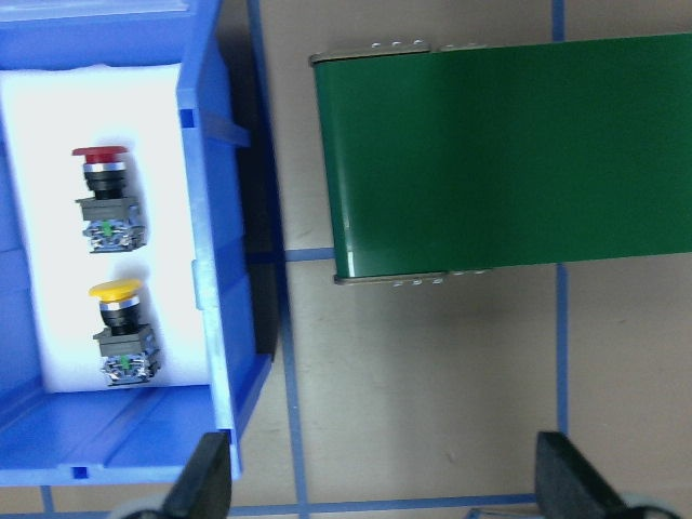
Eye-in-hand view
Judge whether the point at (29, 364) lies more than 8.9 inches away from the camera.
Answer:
yes
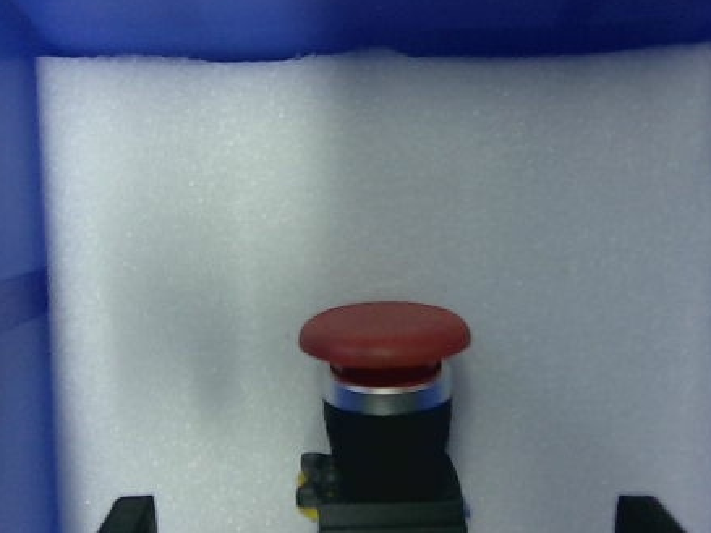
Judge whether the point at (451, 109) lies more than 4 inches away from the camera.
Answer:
yes
